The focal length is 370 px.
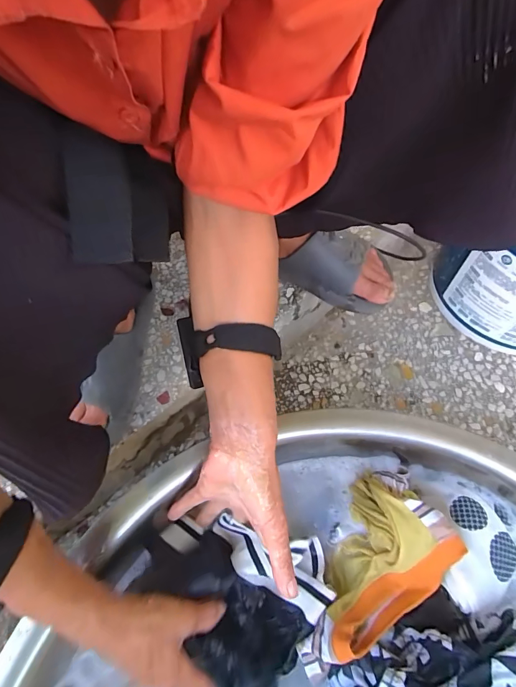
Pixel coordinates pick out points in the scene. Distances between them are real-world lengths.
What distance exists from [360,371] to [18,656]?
1.676 feet

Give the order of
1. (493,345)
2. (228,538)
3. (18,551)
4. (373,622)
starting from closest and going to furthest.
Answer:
(18,551), (373,622), (228,538), (493,345)

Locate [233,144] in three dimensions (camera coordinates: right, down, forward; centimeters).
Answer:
(-1.5, -11.9, 22.1)

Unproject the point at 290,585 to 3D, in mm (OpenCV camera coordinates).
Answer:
(26, 198, 305)

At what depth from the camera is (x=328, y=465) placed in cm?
44.5

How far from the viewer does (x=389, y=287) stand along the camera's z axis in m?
0.508

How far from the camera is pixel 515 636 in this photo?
1.050 feet

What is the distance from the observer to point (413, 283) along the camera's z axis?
667mm

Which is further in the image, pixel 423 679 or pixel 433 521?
pixel 433 521

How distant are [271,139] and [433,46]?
0.364 feet

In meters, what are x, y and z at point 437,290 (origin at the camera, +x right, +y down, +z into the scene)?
(0.306, -0.090, 0.632)

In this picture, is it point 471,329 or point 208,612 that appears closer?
point 208,612

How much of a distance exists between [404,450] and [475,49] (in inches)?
14.81

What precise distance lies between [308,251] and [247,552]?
36.3 centimetres

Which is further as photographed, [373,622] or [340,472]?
[340,472]

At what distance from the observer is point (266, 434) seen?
0.314 meters

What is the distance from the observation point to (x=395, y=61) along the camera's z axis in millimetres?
226

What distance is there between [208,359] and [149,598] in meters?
0.213

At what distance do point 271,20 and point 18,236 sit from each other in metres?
0.153

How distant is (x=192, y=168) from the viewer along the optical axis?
0.786 feet

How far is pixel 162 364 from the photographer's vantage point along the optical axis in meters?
0.498

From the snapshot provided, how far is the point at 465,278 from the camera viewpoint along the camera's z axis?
54.7cm

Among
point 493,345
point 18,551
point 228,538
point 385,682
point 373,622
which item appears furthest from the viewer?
point 493,345
